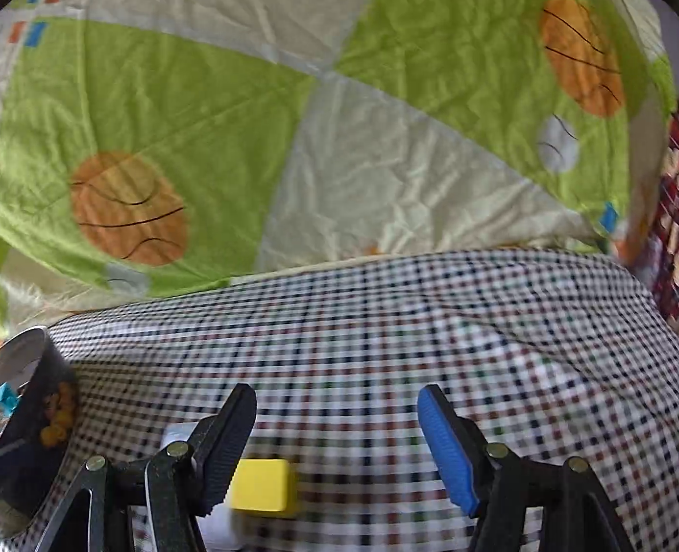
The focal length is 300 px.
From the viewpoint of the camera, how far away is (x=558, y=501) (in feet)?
0.153

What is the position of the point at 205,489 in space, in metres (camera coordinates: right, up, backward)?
(-0.035, -0.054, -0.058)

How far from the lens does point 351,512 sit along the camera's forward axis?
0.122m

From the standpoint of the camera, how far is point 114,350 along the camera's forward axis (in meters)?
0.271

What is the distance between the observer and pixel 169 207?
278 millimetres

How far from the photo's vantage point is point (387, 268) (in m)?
0.317

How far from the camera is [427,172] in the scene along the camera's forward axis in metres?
0.279

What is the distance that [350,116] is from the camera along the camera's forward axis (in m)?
0.251

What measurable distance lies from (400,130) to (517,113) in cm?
13.0

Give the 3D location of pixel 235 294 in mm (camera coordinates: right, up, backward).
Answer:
(-120, -20, -334)

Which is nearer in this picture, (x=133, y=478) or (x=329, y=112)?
(x=133, y=478)

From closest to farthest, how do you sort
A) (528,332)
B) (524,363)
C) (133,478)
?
(133,478), (524,363), (528,332)

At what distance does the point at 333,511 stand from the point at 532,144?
1.200ft

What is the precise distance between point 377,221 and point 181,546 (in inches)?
12.14

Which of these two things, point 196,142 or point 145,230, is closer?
point 196,142

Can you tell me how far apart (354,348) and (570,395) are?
17.3cm

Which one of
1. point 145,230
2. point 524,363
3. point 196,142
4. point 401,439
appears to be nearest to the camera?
point 401,439

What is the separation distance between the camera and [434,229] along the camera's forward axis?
0.311 meters

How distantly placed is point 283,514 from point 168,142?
1.030 feet

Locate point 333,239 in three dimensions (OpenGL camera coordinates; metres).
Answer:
(-0.007, 0.040, -0.327)

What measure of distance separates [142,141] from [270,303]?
0.727 feet

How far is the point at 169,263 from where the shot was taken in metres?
0.321

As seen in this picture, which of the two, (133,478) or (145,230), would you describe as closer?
(133,478)
